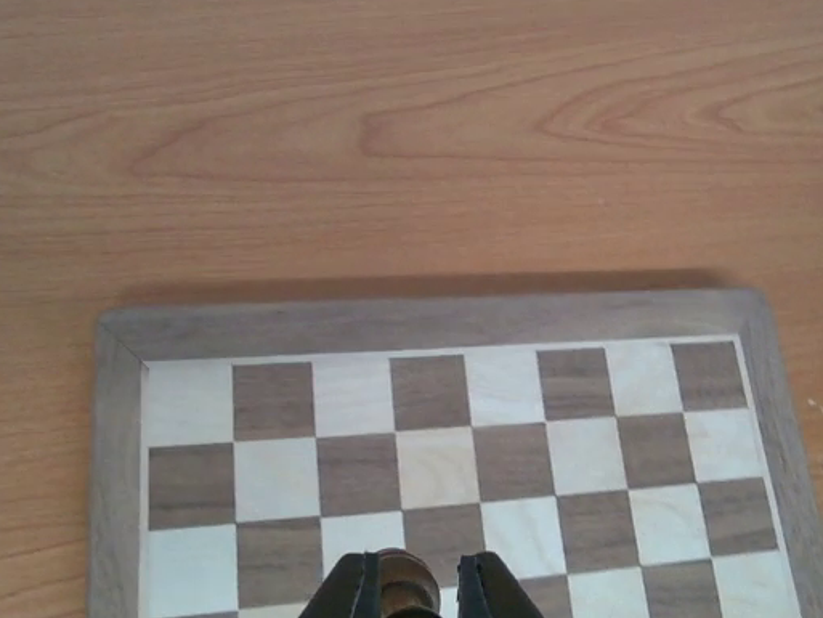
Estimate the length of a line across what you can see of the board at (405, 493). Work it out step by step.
Physical size ≈ 28.6 cm
Edge pixels: (92, 514), (805, 467)
Size in the image = √((805 − 92)² + (514 − 467)²) = 715 px
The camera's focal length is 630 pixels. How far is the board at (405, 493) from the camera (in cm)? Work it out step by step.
Depth = focal length × physical size ÷ size in the image = 630 × 28.6 ÷ 715 = 25.2 cm
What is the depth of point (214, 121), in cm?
29.4
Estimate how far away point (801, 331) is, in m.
0.311
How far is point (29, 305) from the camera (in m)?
0.261
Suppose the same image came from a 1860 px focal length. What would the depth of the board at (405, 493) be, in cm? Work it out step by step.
Depth = focal length × physical size ÷ size in the image = 1860 × 28.6 ÷ 715 = 74.4 cm
